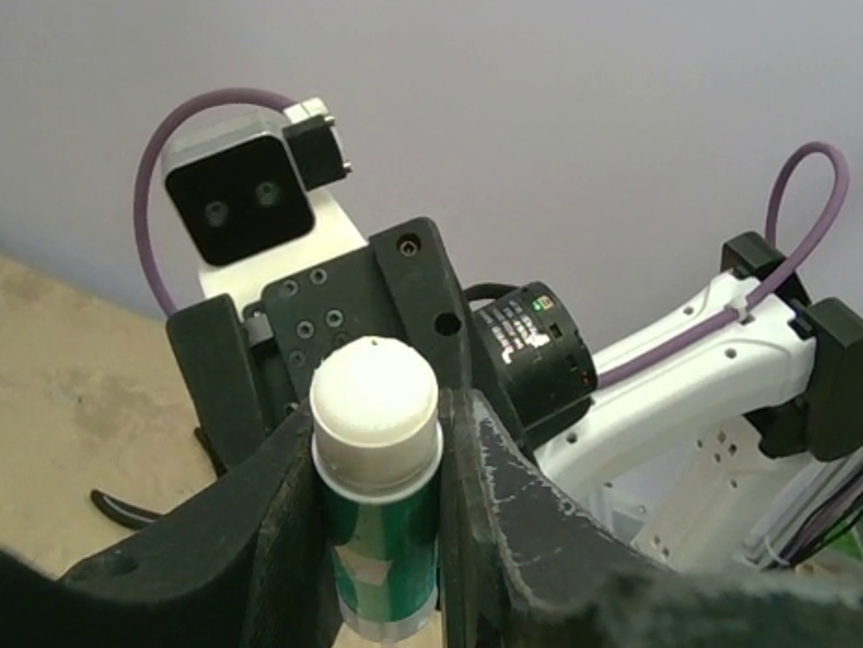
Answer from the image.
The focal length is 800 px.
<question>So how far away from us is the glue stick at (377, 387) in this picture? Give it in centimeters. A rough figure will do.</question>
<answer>11 cm</answer>
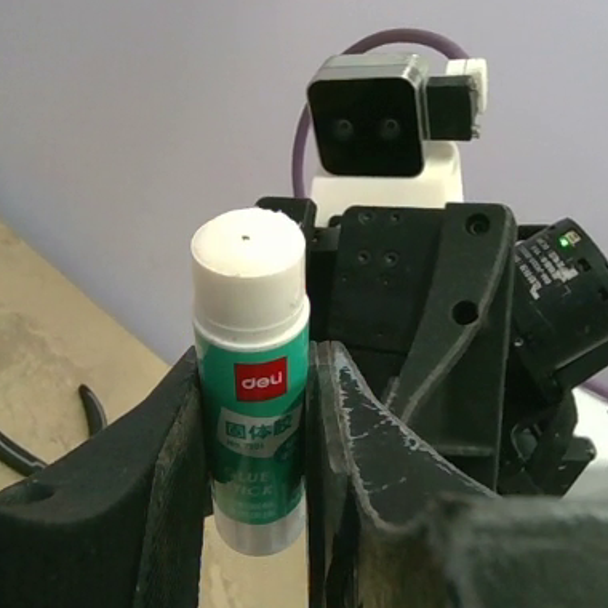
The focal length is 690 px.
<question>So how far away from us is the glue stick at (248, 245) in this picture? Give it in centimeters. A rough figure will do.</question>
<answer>11 cm</answer>
